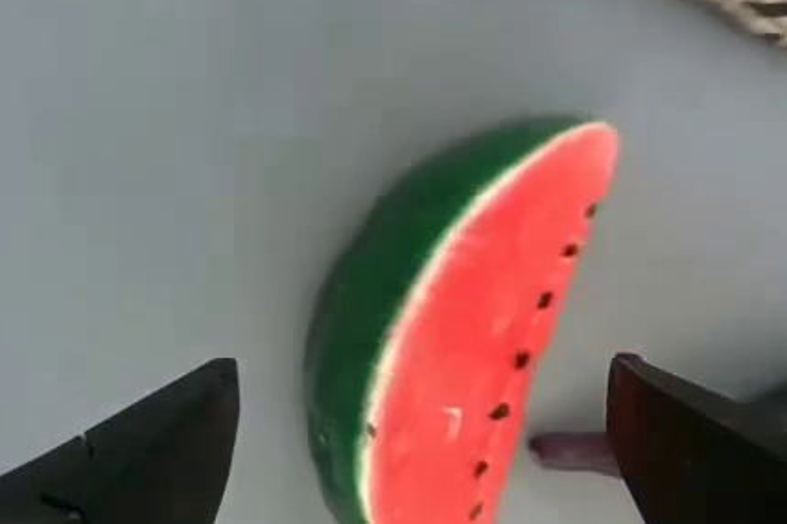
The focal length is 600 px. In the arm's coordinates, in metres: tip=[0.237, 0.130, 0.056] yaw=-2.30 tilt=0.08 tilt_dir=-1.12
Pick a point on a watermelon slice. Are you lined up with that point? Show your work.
Watermelon slice: at (456, 358)
Spot straight below the gripper: (421, 333)
Gap right in the picture: about 0.010 m
Gap up in the picture: about -0.010 m
Picture right, in the arm's axes = (cos(yaw), sin(yaw)) = (cos(-2.30), sin(-2.30)) = (-0.666, -0.746)
Picture up, in the arm's axes = (-sin(yaw), cos(yaw)) = (0.746, -0.666)
Move = gap right * picture right + gap up * picture up = 0.010 * (-0.666, -0.746) + (-0.010) * (0.746, -0.666) = (-0.014, -0.001) m
Target = tip + move = (0.237, 0.130) + (-0.014, -0.001) = (0.223, 0.129) m
Distance to move = sqrt((-0.014)^2 + (-0.001)^2) = 0.014 m
Lined up (within 0.02 m)? 0.014 < 0.02, so yes
